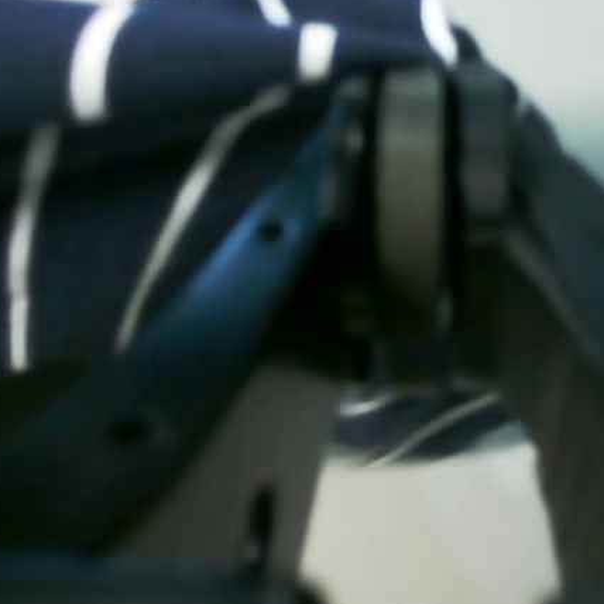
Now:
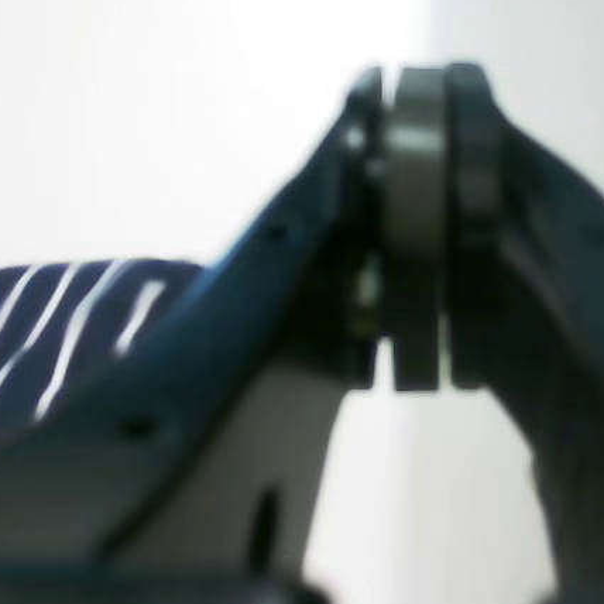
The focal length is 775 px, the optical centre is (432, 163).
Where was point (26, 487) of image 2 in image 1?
on the gripper
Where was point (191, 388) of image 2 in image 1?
on the gripper
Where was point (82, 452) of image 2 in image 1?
on the gripper
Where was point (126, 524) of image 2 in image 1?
on the gripper
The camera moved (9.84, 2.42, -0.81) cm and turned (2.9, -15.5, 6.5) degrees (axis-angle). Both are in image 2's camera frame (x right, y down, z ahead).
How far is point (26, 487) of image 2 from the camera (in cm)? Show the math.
Same point in image 1: it moves with the camera, so can't triangulate
Depth by eye: about 5.3 cm
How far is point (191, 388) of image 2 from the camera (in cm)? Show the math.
Same point in image 1: it moves with the camera, so can't triangulate
Depth by eye: about 6.3 cm
